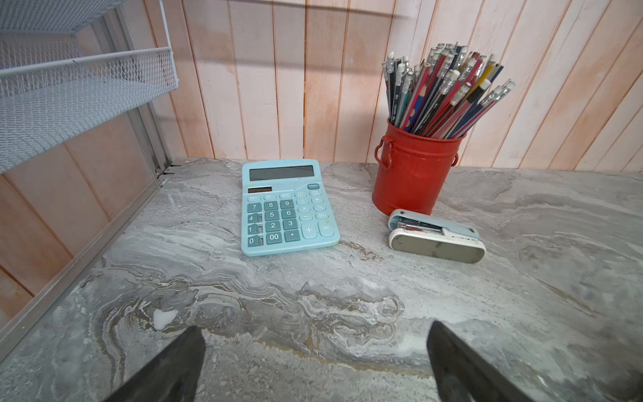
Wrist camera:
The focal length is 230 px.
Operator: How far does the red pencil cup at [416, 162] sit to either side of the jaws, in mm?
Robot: 121 millimetres to the right
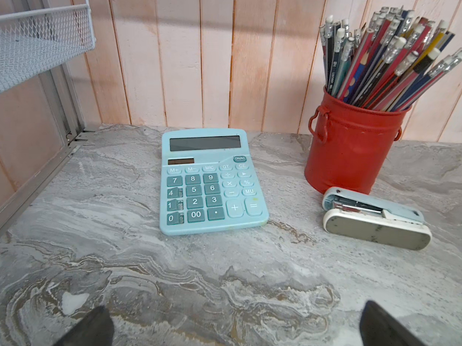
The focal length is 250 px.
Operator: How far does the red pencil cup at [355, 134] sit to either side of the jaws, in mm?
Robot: 129 millimetres to the right
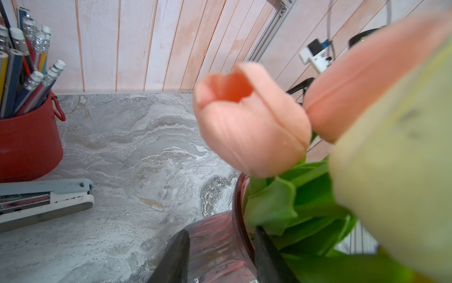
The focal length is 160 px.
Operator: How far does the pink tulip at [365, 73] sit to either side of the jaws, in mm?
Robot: 44 millimetres to the right
